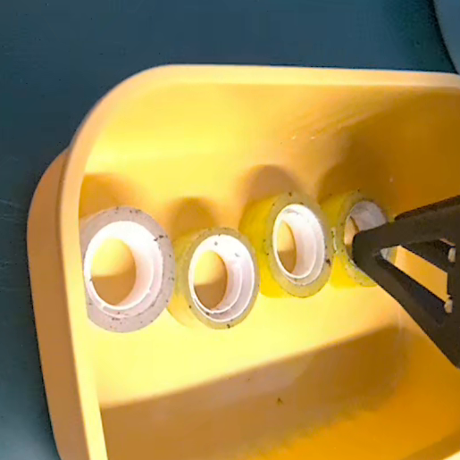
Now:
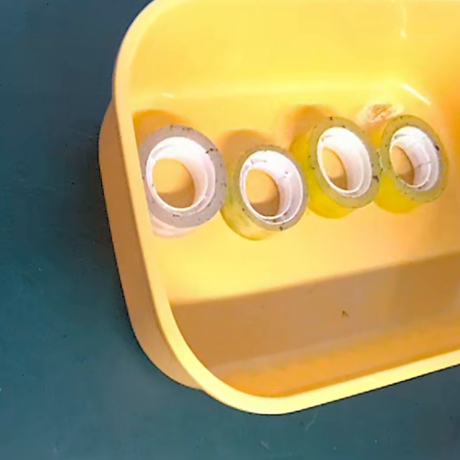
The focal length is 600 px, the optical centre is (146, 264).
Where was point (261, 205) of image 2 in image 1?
[205, 290]
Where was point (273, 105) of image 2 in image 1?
[229, 168]
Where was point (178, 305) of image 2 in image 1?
[108, 409]
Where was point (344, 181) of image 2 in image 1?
[294, 261]
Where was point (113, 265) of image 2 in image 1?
[37, 365]
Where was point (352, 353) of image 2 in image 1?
[286, 448]
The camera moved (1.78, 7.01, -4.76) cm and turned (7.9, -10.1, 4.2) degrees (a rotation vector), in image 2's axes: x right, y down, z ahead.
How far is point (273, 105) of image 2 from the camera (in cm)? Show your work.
In image 1: (229, 168)
Lens distortion: small, but non-square pixels can throw off triangulation
Depth by eye: about 31.9 cm
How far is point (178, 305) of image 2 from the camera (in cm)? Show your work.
In image 1: (108, 409)
Lens distortion: small, but non-square pixels can throw off triangulation
Depth by eye: about 28.7 cm
